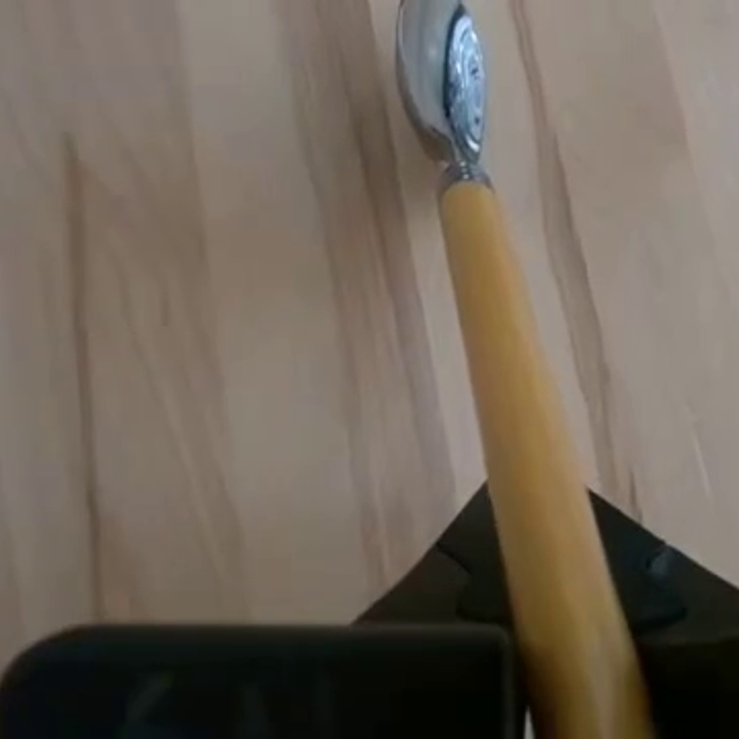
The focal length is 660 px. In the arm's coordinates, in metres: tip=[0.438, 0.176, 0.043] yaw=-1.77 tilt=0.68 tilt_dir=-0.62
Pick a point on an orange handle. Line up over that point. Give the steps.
Orange handle: at (571, 629)
Spot straight below the gripper: (453, 496)
Gap right in the image ≈ -0.016 m (measured in the arm's xy plane; from this camera angle, the point appears right of the landing spot)
Gap up in the image ≈ -0.017 m
Image right, in the arm's axes = (cos(yaw), sin(yaw)) = (cos(-1.77), sin(-1.77)) = (-0.198, -0.980)
Image up, in the arm's axes = (-sin(yaw), cos(yaw)) = (0.980, -0.198)
Move = gap right × image right + gap up × image up = -0.016 × (-0.198, -0.980) + (-0.017) × (0.980, -0.198) = (-0.013, 0.019) m
New position = tip + move = (0.438, 0.176) + (-0.013, 0.019) = (0.425, 0.195) m
Length of the move = √((-0.013)² + 0.019²) = 0.023 m
Lined up before the move (within 0.02 m)? 0.023 ≥ 0.02, so no
